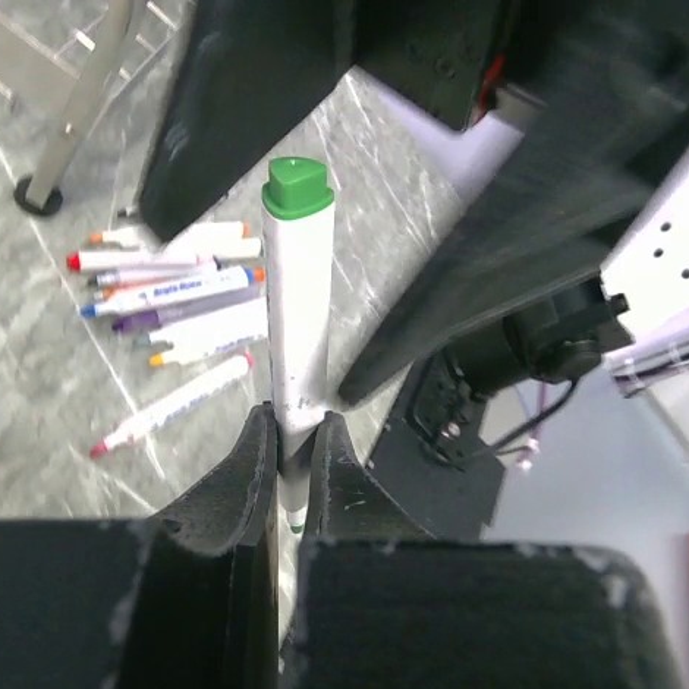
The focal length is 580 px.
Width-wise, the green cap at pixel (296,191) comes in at 1.1 centimeters.
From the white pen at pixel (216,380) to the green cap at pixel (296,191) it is 25.2 centimeters.
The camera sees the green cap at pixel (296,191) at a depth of 9.3 centimeters.
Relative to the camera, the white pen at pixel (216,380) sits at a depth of 33.4 centimeters.
